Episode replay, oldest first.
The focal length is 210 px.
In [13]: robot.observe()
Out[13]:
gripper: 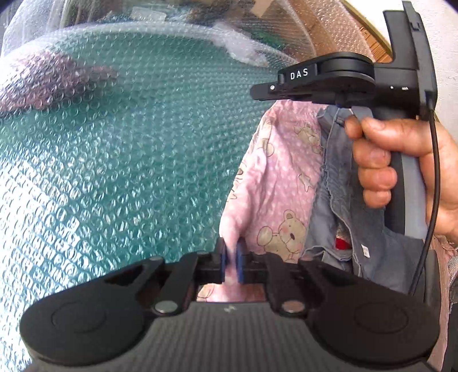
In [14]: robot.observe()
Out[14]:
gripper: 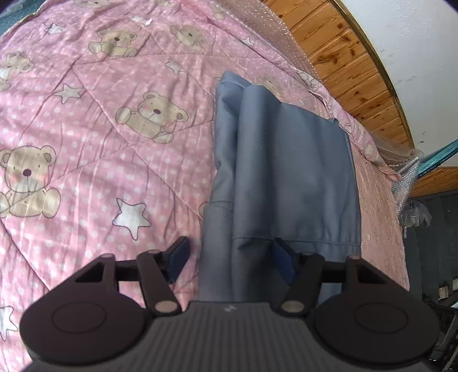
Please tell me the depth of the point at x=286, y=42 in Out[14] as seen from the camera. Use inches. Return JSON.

{"result_in": 13.5}

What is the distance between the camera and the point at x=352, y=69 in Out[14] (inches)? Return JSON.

{"result_in": 16.5}

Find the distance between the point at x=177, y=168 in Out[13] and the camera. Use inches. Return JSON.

{"result_in": 7.6}

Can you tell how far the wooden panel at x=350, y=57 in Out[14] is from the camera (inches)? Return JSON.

{"result_in": 15.2}

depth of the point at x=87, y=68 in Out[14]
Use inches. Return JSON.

{"result_in": 5.8}

